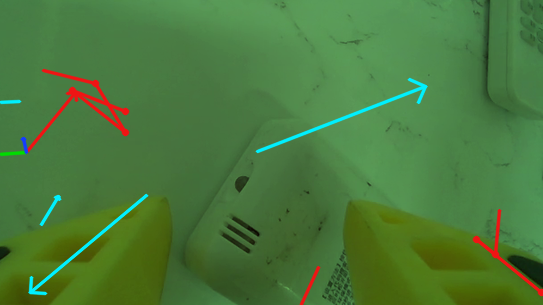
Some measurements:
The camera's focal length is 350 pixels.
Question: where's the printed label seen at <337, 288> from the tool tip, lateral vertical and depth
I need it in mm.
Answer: right by 23 mm / down by 23 mm / back by 5 mm

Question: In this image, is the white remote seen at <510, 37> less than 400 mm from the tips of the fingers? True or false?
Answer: true

